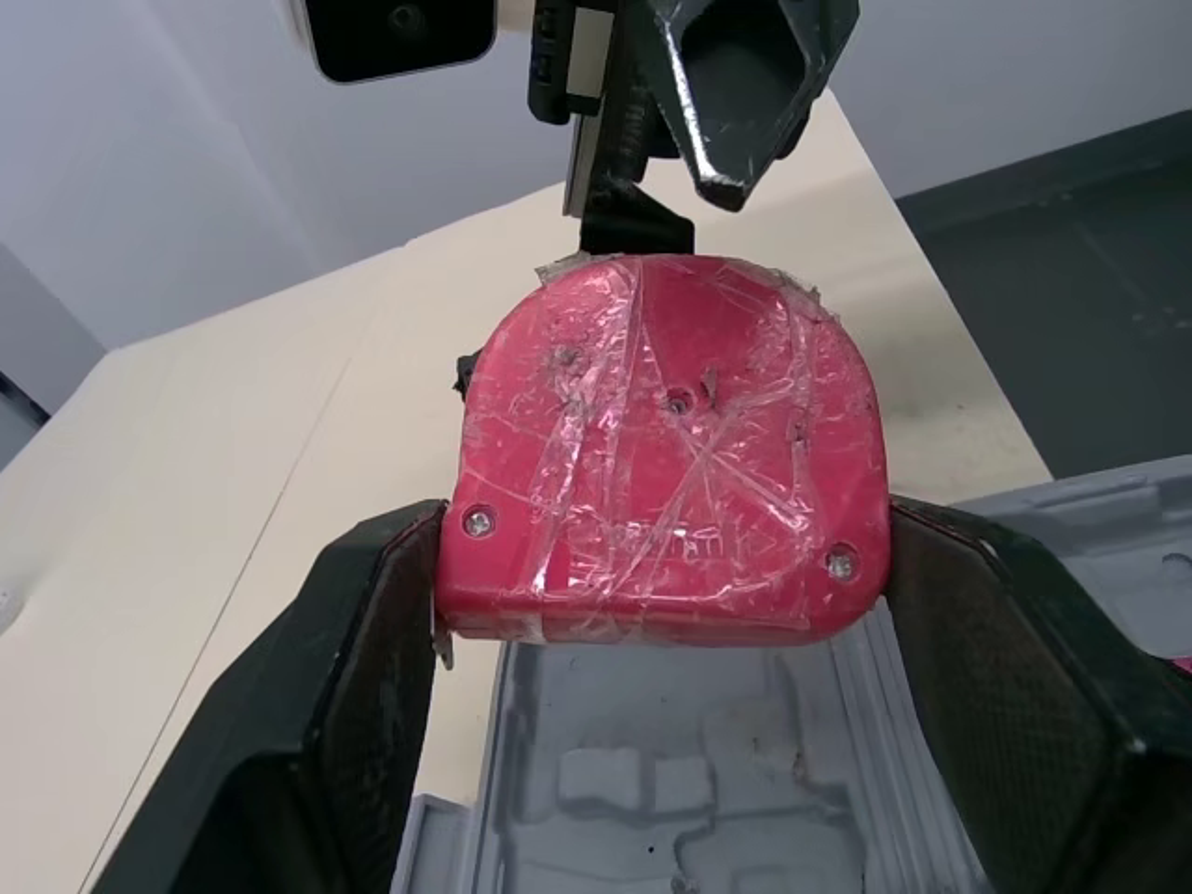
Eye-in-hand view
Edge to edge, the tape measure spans 56 mm.
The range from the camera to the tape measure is 95 mm.
